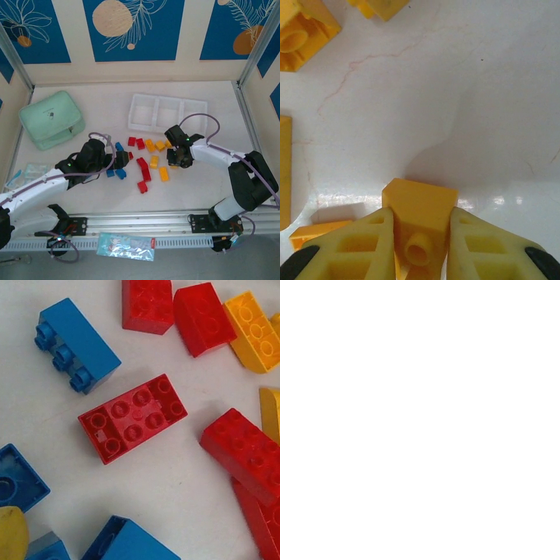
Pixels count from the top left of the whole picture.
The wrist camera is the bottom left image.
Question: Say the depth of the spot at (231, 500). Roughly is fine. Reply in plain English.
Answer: Looks like 231 millimetres.

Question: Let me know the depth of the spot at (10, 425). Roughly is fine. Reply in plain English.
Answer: 192 millimetres, roughly.

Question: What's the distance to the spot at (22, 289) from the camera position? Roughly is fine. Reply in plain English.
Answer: 208 millimetres or so.

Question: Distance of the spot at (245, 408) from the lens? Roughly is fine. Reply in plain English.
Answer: Estimated at 251 millimetres.

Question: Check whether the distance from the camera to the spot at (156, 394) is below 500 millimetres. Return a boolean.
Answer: true

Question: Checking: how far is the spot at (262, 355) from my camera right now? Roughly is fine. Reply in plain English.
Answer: The spot at (262, 355) sits about 242 millimetres away.

